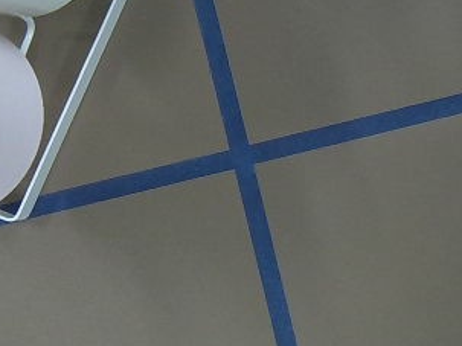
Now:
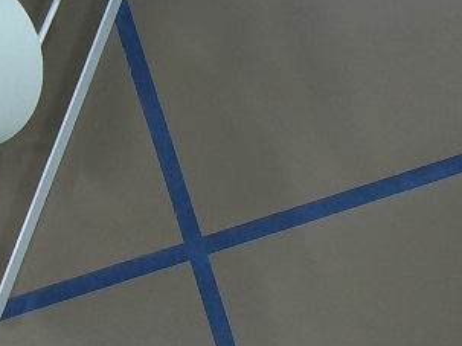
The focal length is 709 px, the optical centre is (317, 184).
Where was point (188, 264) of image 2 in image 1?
[232, 173]
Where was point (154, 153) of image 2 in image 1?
[204, 51]
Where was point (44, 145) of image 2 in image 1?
[86, 34]
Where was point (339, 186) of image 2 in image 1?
[399, 101]
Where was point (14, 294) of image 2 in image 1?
[45, 192]
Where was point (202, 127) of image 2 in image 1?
[257, 27]
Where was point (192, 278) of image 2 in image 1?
[236, 188]
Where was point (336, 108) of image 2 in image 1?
[401, 18]
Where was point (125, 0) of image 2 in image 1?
out of view
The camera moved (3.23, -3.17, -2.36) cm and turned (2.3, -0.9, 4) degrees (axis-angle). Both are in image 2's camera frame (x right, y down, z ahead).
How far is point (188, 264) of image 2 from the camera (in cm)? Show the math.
Same point in image 1: (232, 173)
Lens distortion: small
Without the rotation = (232, 173) rotated by (-2.3, 0.9, -4) degrees = (244, 207)
Disparity in y = 207 - 264 = -57 px
Pixels from centre = 207 - 184 = 23 px
Depth = (focal length × move down - pixels from centre × move ahead) / disparity = (709 × (-3.17) - 23 × (-2.36)) / (-57) = (-2247.53 - (-54.28)) / (-57) = -2193.25 / (-57) = 38.5 cm
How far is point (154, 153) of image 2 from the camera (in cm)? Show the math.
Same point in image 1: (204, 51)
Lens distortion: small
Without the rotation = (204, 51) rotated by (-2.3, 0.9, -4) degrees = (208, 88)
Disparity in y = 88 - 153 = -65 px
Pixels from centre = 88 - 184 = -96 px
Depth = (focal length × move down - pixels from centre × move ahead) / disparity = (709 × (-3.17) - (-96) × (-2.36)) / (-65) = (-2247.53 - 226.56) / (-65) = -2474.09 / (-65) = 38.1 cm
